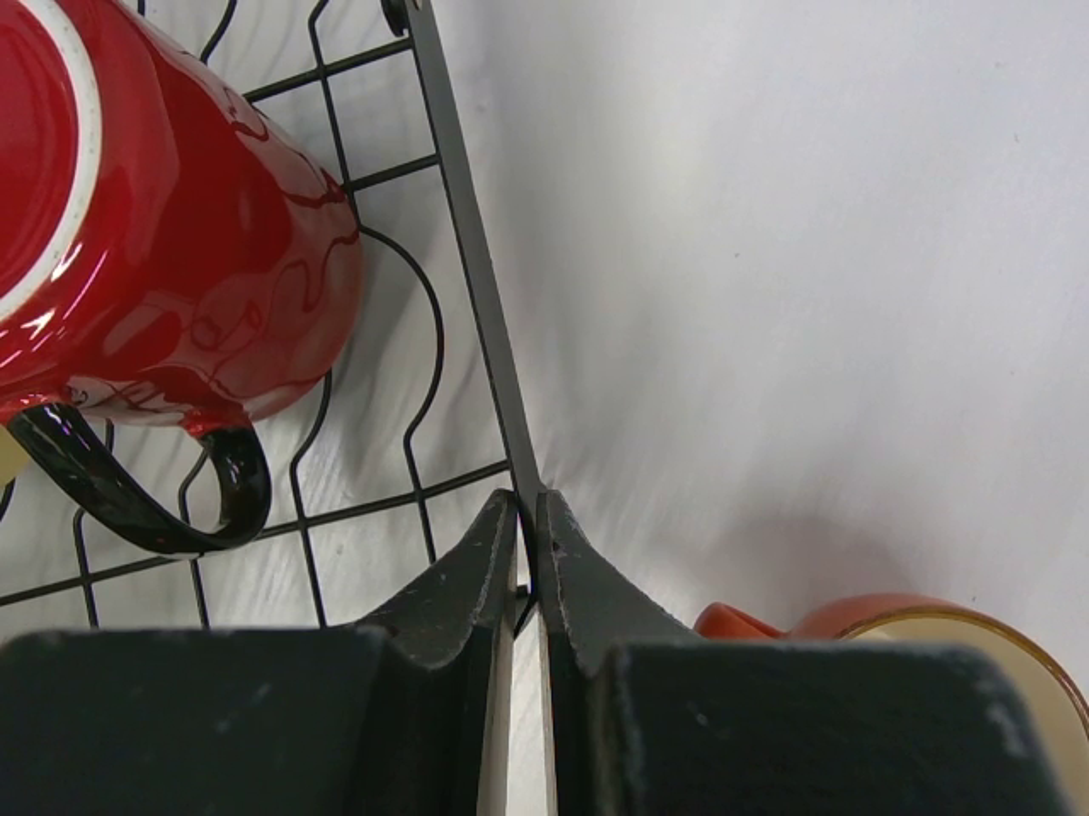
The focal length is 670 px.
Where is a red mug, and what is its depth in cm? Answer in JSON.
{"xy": [182, 259], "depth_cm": 11.9}
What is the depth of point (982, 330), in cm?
18.8
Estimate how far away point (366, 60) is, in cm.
21.6
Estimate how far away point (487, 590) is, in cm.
9.0
